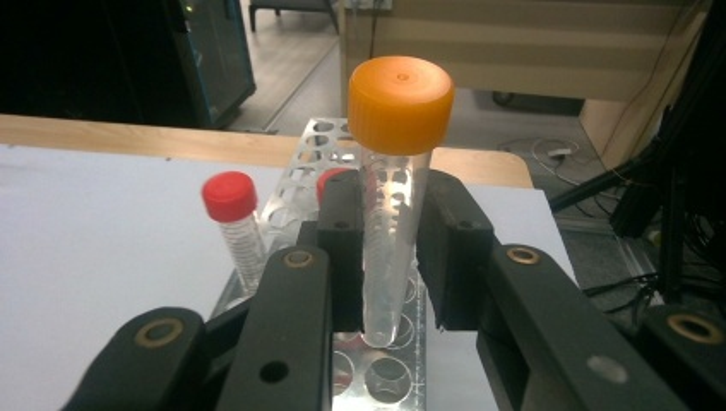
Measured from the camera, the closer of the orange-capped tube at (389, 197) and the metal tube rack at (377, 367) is the orange-capped tube.
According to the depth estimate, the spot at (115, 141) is forty-eight centimetres from the camera.
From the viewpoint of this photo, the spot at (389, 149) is six centimetres away.
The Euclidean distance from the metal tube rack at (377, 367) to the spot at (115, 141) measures forty-nine centimetres.
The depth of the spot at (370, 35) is one hundred thirty-four centimetres.
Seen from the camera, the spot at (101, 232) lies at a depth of thirty-two centimetres.
